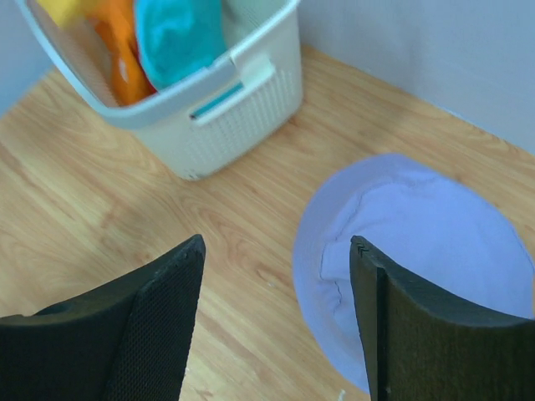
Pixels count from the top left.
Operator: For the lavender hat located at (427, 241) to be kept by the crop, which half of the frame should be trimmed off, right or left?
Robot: Left.
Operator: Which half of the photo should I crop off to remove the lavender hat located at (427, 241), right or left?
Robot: Right.
